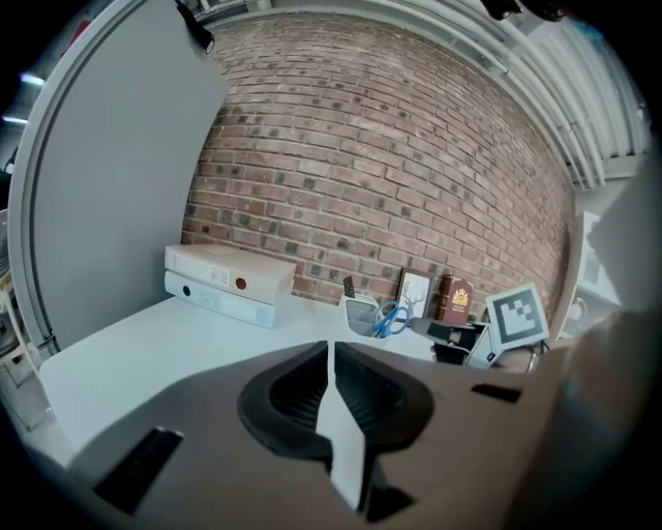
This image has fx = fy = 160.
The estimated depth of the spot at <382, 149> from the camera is 19 in.
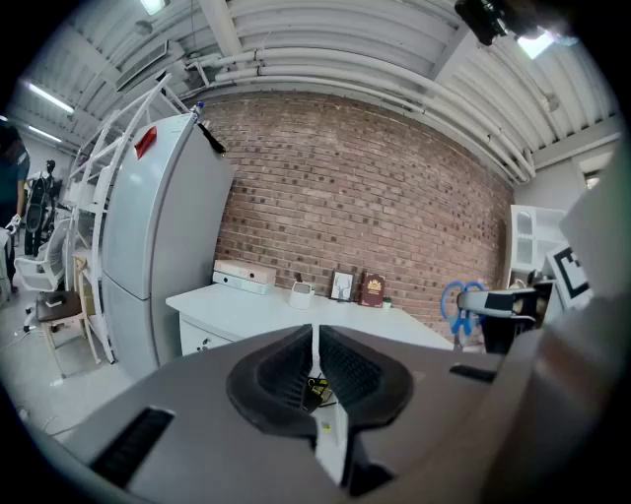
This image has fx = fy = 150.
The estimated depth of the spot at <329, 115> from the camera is 41 in.
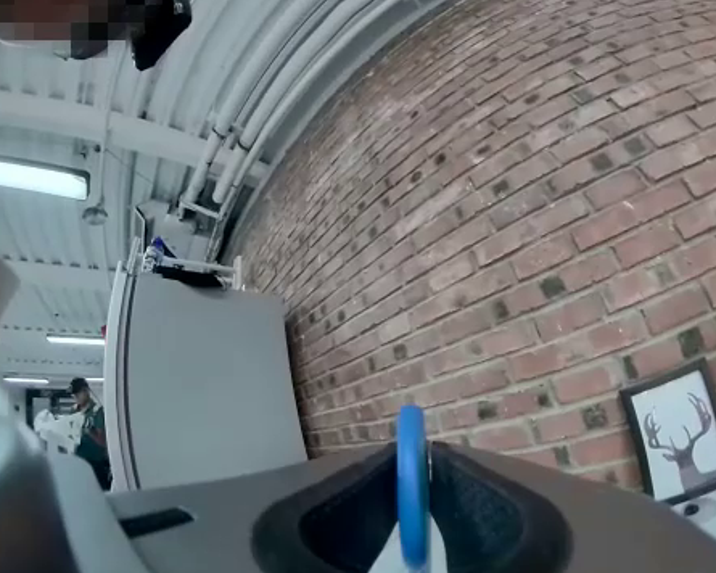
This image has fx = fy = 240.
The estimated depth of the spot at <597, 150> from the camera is 12 in.
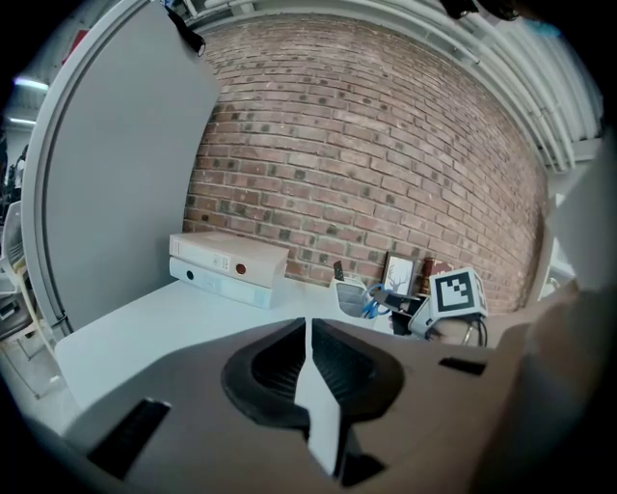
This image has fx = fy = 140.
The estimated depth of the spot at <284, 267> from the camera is 21 in.
